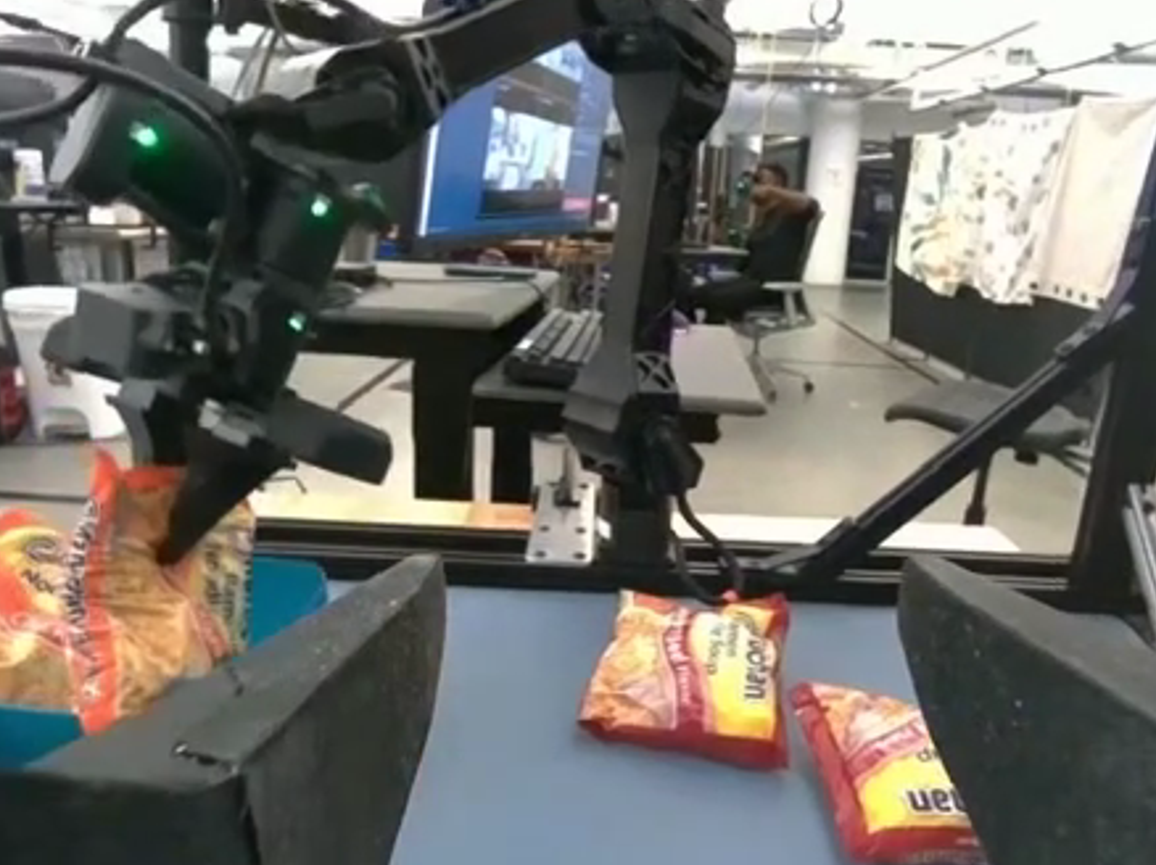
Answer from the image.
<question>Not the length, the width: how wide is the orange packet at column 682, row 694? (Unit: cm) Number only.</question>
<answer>10.6</answer>
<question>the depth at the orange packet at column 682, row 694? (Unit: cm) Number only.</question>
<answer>46.7</answer>
